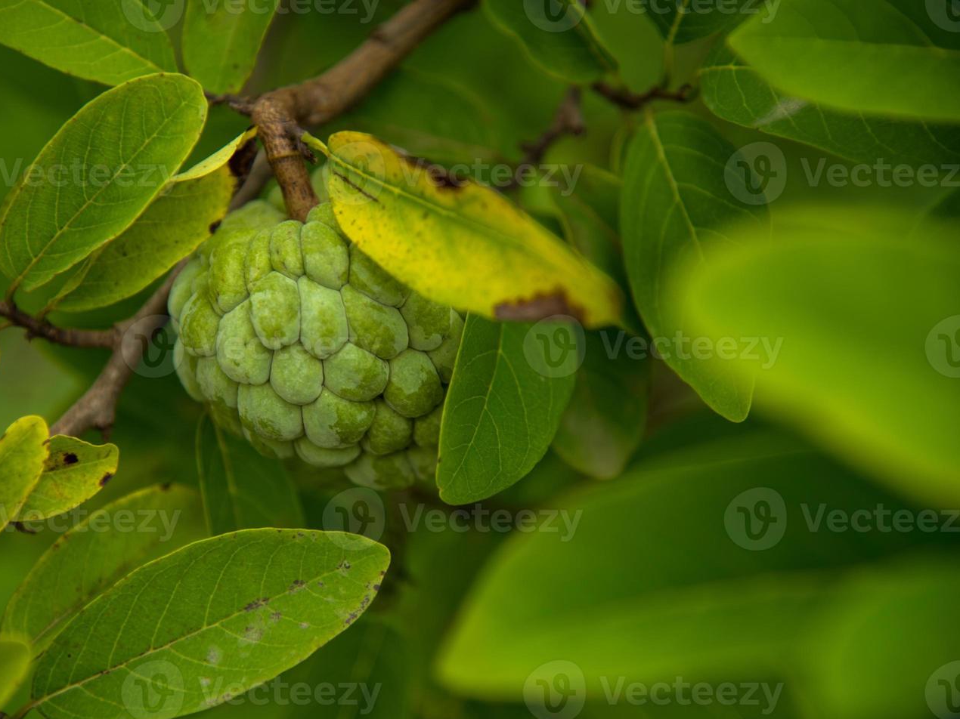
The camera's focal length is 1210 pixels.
- Which one is more distant from the lens: the glossy green leaf surface at [205, 626] or the brown tree branch at [11, 310]?
- The brown tree branch.
- how far the sugar apple fruit at [313, 347] from the brown tree branch at [11, 310]
- Around 9.4 centimetres.
- I'm curious how long the sugar apple fruit is.
- Around 8.0 centimetres.
- Let me know the length of the glossy green leaf surface at [205, 626].
- Around 9.1 centimetres.
- Quick one: depth of the leaf with brown spot at [459, 237]?
- Around 27.4 centimetres.
